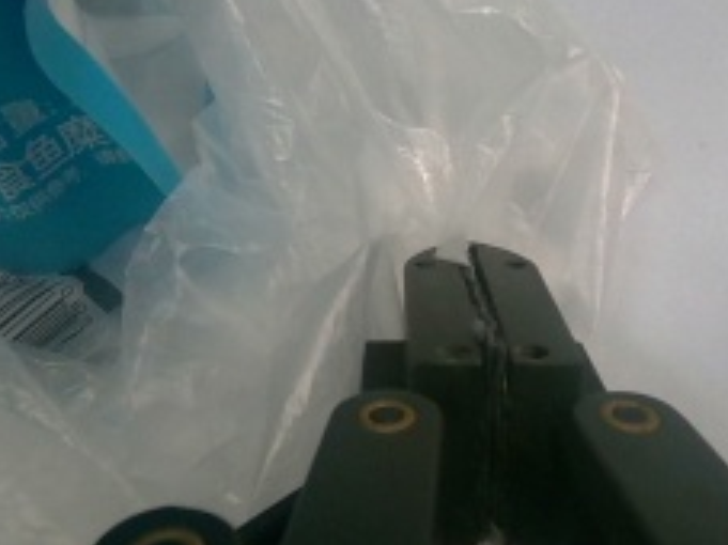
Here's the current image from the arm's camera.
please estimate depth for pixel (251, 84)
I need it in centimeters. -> Maybe 12.0 cm.
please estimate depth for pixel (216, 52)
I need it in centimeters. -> Maybe 12.2 cm.
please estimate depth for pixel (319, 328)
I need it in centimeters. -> Maybe 9.7 cm.
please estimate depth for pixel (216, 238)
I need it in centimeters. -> Maybe 10.3 cm.
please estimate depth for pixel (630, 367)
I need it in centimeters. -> Maybe 10.9 cm.
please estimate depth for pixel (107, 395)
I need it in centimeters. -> Maybe 9.4 cm.
